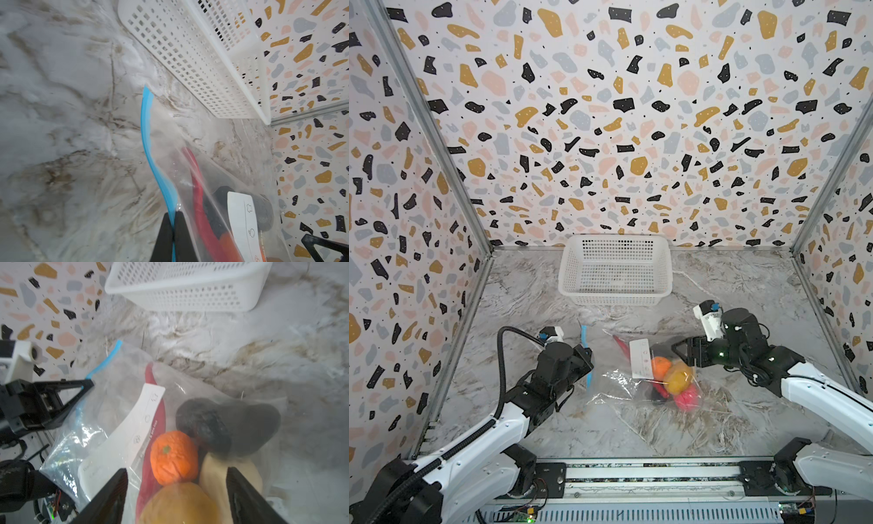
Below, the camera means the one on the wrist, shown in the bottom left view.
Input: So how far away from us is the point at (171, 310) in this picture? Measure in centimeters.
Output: 33.6 cm
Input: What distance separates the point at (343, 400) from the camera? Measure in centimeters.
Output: 16.2 cm
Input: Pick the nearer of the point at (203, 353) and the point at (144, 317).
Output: The point at (203, 353)
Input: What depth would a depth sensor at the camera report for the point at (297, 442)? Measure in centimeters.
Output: 17.3 cm
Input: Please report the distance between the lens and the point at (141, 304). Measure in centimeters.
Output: 35.6 cm
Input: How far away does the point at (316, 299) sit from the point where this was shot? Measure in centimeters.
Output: 20.1 cm
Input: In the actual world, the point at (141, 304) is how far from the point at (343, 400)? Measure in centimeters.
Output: 39.4 cm
